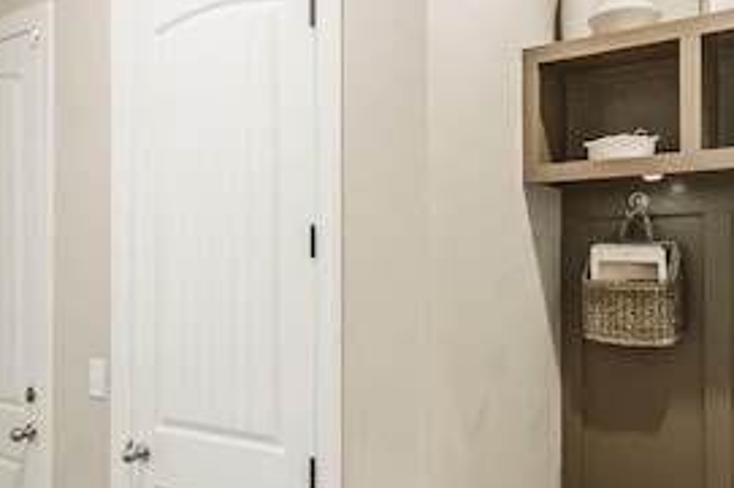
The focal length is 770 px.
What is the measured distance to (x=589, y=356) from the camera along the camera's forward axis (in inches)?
92.4

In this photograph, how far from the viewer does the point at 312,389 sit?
1.90 metres

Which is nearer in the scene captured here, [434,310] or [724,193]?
[434,310]

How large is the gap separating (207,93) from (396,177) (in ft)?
2.23

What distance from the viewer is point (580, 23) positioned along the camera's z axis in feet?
7.37

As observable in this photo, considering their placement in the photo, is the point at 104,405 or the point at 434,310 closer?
the point at 434,310

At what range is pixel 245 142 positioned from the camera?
2.07 m

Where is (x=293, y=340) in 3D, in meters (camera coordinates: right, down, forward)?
(-0.18, 0.25, 1.94)

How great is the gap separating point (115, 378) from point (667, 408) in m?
1.67

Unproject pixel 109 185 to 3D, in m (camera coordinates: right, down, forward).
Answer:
(-0.79, -0.17, 2.41)

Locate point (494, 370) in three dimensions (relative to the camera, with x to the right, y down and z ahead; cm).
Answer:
(34, 34, 199)

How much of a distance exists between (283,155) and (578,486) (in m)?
1.36

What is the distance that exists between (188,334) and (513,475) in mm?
998

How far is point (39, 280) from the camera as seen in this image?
2.64 meters

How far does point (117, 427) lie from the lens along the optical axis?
2.35m

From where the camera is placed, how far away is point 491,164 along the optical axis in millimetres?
2010

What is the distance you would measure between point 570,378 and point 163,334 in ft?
4.09

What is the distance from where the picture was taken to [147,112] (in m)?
2.32

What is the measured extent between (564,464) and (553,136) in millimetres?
1019

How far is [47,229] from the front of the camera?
261 centimetres
